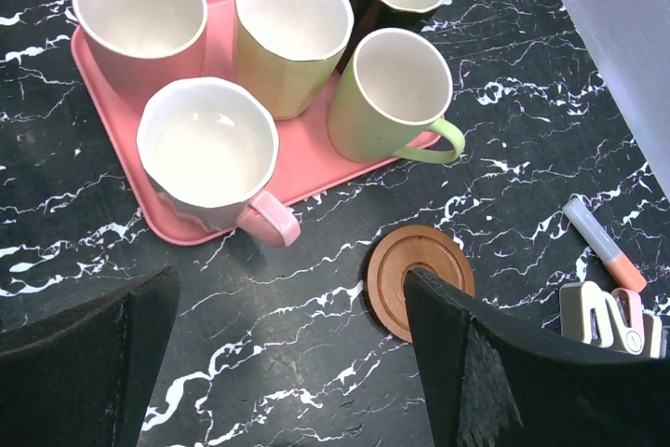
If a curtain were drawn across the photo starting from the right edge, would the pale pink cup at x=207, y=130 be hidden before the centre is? no
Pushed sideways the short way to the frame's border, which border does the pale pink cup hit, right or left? left
